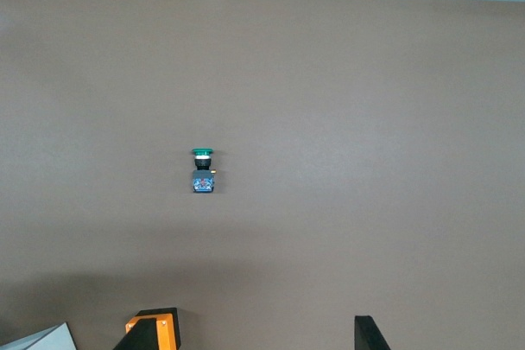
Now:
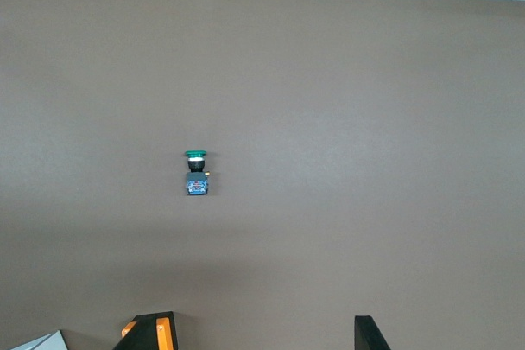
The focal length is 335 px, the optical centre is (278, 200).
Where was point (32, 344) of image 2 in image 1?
[37, 335]
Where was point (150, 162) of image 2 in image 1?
[158, 159]
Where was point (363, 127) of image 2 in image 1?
[370, 128]
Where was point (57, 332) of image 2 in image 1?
[63, 324]
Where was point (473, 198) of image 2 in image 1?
[481, 202]
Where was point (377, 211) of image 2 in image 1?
[383, 213]
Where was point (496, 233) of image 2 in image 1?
[504, 238]
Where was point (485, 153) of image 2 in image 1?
[495, 156]
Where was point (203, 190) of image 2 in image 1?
[209, 188]
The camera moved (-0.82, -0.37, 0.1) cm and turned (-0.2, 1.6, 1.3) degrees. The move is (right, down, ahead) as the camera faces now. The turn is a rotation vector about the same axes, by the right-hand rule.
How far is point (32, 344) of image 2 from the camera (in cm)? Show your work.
In image 1: (37, 335)
Lens distortion: small
Corrected for the turn = (37, 335) rotated by (0.2, -1.6, -1.3) degrees = (26, 342)
Disparity in x = 26 - 32 = -6 px, too small to triangulate
Depth by eye ≈ 60.6 cm
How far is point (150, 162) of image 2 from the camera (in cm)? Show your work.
In image 1: (158, 159)
Lens distortion: small
Corrected for the turn = (158, 159) rotated by (0.2, -1.6, -1.3) degrees = (146, 160)
Disparity in x = 146 - 150 = -4 px, too small to triangulate
Depth by eye ≈ 61.4 cm
